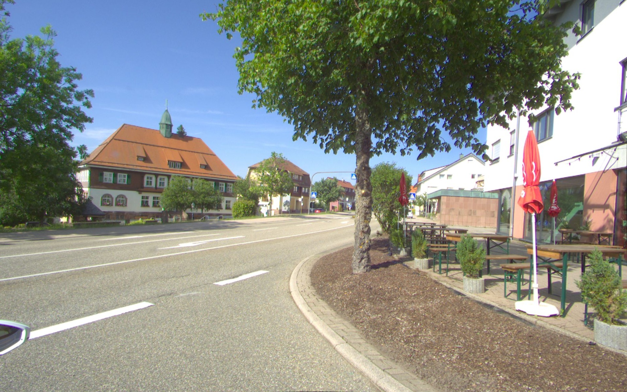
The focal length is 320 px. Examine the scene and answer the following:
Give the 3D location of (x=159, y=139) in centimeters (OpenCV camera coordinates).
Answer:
(-3107, -1198, 6436)

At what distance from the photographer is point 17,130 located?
14.5m

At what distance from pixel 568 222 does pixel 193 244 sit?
13.0 meters

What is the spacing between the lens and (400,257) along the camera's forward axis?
8.26 m

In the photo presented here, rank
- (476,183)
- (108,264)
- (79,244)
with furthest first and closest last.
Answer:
1. (476,183)
2. (79,244)
3. (108,264)

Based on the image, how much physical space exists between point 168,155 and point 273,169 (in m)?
38.2

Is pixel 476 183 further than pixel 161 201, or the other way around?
pixel 161 201

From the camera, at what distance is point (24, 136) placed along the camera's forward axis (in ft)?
47.2

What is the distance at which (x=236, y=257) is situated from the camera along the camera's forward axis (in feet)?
30.9

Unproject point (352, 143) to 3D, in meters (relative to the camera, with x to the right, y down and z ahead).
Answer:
(0.93, -1.37, 7.78)

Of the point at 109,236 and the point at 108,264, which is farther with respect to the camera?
the point at 109,236

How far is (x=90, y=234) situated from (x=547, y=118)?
19827 mm

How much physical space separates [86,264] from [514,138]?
18.9 m

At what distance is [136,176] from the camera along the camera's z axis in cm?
5714

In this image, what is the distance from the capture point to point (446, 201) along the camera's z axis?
32059 mm

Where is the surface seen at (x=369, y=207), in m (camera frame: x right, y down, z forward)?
(1.12, 0.10, 6.46)

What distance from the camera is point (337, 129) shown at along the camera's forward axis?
8.88 metres

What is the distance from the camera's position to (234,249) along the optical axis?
10.9 meters

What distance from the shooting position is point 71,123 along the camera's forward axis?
17596 millimetres

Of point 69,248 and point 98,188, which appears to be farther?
point 98,188

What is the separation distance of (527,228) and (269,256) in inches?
495

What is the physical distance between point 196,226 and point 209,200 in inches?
1477

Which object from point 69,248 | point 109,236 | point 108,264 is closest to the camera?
point 108,264
